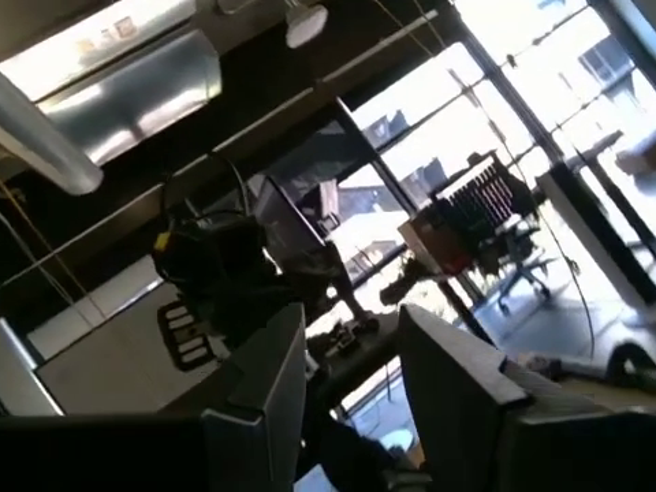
How far is the point at 62,310 away from the point at 547,258 in feet? Round it. About 13 feet.
what is distance of the point at 92,282 to the camera
(Unit: feet) Round it. About 12 feet.
Relative to the camera, is the point at 548,287 nearer than the point at 324,111? Yes.
Which one's further back, the point at 62,310 or the point at 565,215? The point at 62,310.
Where along the depth axis is the point at 189,194, counting from the camera in feet? Round it. About 12 feet.
What's the as-the-crow-flies distance from the point at 189,194 to the point at 565,215 in feet? Round it. About 9 feet.
Can you tell how far the point at 547,258 is from the camera in feet? Round it. About 12 feet.
What's the spatial distance between the point at 324,111 and the point at 548,287 in feet? Round it. About 8 feet.
